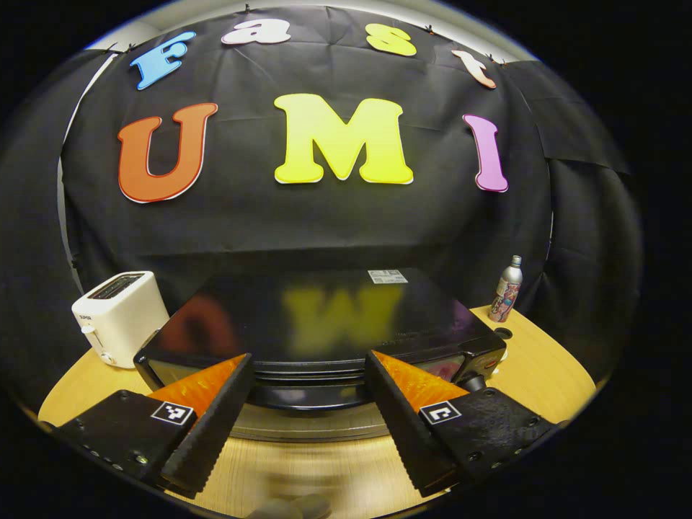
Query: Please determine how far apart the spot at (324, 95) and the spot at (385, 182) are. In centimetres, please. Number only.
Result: 30.6
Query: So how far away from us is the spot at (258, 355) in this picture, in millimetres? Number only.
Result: 138
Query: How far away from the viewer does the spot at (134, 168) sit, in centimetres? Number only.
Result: 34.5
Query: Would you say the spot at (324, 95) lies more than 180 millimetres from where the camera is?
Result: Yes.
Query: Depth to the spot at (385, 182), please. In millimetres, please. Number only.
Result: 504
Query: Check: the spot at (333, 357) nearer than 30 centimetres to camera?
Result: Yes.
